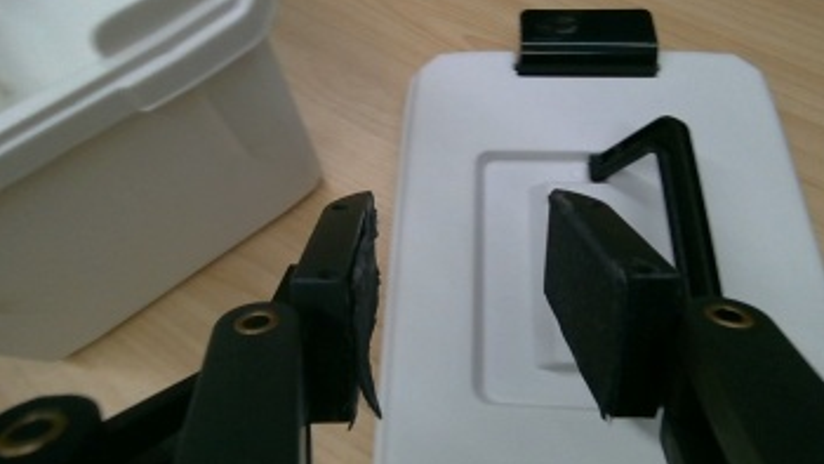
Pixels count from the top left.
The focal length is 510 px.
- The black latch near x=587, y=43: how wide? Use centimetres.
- I'd estimate 3.4cm.
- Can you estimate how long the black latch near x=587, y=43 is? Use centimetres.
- around 6.6cm
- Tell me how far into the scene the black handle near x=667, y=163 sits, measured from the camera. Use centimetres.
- It's about 18.3cm away.
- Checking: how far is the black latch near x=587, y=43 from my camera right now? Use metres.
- It's about 0.253m away.
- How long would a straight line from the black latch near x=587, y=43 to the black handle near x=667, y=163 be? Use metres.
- Straight line: 0.095m.
